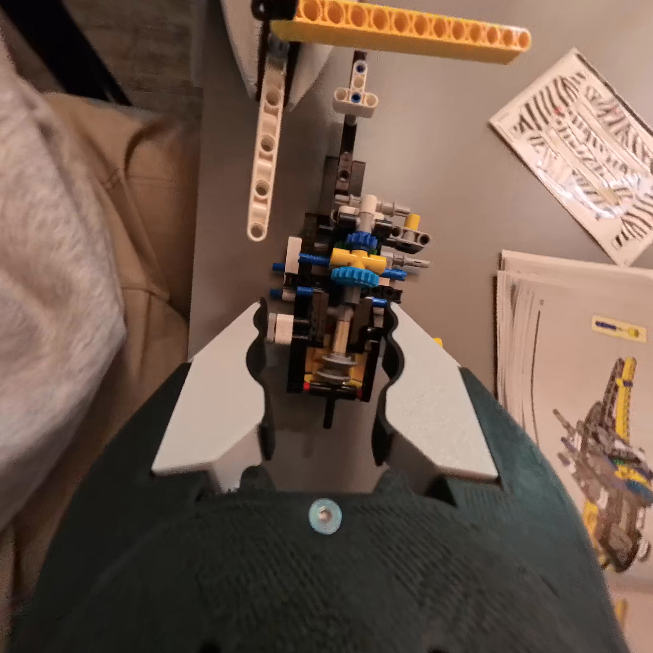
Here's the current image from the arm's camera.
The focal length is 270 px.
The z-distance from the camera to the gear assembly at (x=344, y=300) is thirteen centimetres.
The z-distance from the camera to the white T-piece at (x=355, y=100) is fourteen centimetres.
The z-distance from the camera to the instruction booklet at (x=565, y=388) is eighteen centimetres.
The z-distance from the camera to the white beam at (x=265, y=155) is ten centimetres.
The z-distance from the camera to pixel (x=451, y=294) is eighteen centimetres.
